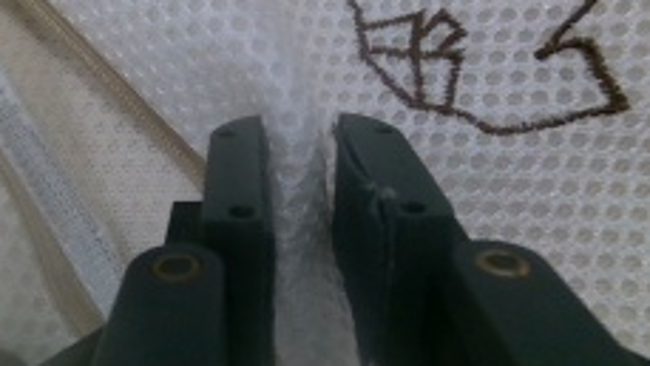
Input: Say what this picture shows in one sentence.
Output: Two dark gripper fingers hold a raised fold of white mesh fabric, with brown stitched lines on the fabric at the upper right.
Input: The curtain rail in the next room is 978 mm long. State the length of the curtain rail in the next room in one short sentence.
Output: The curtain rail is 978 mm long.
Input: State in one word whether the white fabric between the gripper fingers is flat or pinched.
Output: Pinched
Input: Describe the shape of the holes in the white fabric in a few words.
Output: Small and roundish
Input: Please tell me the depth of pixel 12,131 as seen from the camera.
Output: Approximately 0.097 meters.
